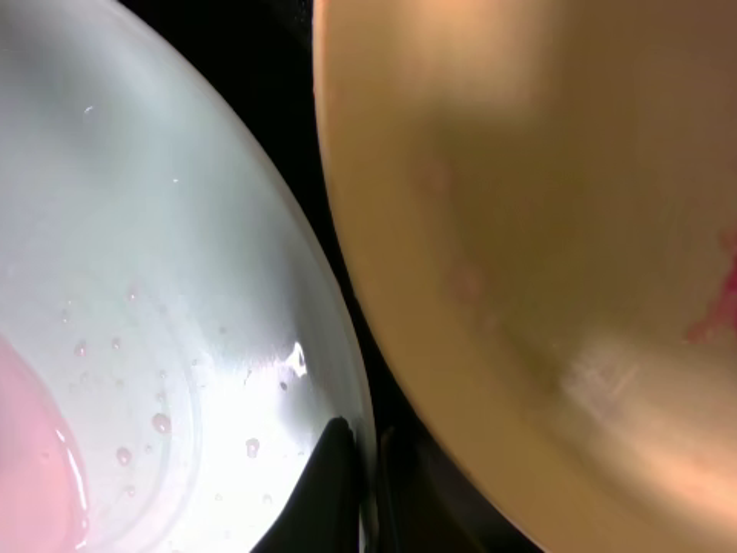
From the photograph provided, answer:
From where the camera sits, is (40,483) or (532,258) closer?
(532,258)

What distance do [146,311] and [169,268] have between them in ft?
0.04

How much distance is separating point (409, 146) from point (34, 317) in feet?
0.28

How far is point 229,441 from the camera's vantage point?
0.10m

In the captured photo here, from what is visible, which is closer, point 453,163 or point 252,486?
point 453,163

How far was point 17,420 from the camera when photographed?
0.366 ft

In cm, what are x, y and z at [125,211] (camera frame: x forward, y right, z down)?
(9.5, -4.7, -1.3)

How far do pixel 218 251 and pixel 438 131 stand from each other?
46mm

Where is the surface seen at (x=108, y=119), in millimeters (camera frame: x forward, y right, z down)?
(89, -48, -29)

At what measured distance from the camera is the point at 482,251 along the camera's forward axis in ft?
0.28

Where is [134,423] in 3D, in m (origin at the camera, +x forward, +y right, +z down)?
(0.108, -0.052, 0.032)

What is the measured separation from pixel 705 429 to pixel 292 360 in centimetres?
7.6

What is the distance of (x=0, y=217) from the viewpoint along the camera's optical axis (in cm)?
9.8

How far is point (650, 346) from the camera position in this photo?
8.8 centimetres

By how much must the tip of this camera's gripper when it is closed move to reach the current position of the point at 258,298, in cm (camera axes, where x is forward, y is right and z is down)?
(0.0, -1.8, -3.0)

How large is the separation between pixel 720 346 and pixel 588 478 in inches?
1.27

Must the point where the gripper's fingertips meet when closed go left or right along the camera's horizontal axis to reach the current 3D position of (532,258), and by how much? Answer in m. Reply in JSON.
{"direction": "right", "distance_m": 0.031}

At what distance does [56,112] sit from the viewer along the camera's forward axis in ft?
0.30

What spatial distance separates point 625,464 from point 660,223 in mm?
44

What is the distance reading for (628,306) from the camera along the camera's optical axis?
87mm

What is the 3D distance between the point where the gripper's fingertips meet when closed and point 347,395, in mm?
12

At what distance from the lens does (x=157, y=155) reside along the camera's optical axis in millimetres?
90

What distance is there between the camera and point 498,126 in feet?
0.26

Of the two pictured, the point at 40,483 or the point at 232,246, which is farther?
the point at 40,483
